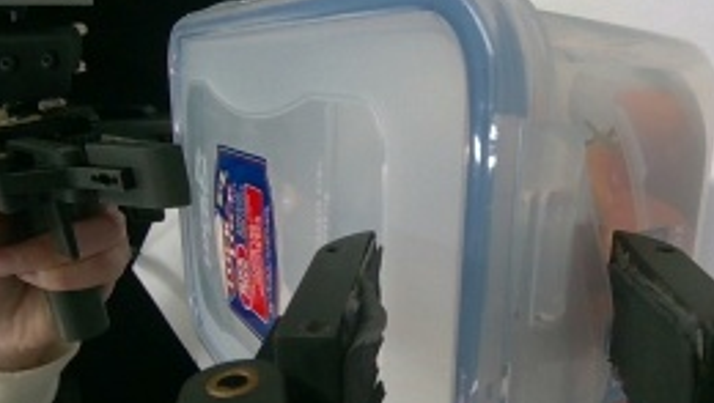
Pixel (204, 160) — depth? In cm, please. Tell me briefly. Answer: Maybe 24.0 cm.
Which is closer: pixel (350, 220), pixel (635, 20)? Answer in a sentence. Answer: Pixel (350, 220) is the nearer one.
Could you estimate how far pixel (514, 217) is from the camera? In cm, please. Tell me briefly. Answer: Around 7.8 cm.
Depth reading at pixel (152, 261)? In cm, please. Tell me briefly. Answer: Approximately 52.2 cm.
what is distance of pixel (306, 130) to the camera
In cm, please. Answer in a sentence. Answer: That's 16.4 cm.
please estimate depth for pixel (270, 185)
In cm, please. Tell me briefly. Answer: Roughly 19.0 cm from the viewpoint.
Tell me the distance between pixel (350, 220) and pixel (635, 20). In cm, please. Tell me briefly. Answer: Roughly 13.1 cm in a straight line.
